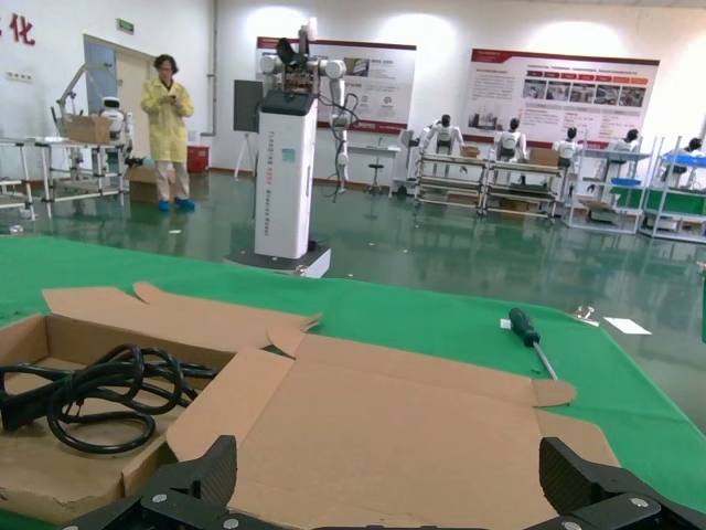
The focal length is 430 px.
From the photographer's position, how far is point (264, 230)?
8.516 feet

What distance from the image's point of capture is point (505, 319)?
72.5cm

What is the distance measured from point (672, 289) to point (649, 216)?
2.361 metres

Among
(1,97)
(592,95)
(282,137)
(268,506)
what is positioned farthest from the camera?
(592,95)

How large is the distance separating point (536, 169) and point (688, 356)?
11.932ft

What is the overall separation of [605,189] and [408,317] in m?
6.032

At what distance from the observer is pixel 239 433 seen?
0.342 m

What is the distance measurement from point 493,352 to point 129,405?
1.498 ft

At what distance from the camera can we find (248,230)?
428.6cm

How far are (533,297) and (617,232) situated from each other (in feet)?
10.629

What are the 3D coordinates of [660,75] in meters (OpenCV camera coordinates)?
(4.084, -2.571, 5.723)

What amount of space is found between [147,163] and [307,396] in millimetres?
5465

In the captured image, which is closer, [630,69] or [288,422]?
[288,422]

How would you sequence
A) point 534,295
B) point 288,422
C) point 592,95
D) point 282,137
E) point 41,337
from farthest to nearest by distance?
point 592,95 → point 534,295 → point 282,137 → point 41,337 → point 288,422

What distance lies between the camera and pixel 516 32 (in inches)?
232.83

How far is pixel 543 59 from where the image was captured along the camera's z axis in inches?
232.95

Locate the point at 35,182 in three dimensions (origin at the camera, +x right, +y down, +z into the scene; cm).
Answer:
(-333.6, -88.5, 446.0)

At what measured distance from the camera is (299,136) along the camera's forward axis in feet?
7.924

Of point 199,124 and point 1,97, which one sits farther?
point 199,124

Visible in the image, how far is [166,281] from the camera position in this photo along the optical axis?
0.760 metres

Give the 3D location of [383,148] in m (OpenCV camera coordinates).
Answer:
(0.415, -1.770, 6.434)

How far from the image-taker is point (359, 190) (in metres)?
6.672

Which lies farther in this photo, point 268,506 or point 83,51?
point 83,51
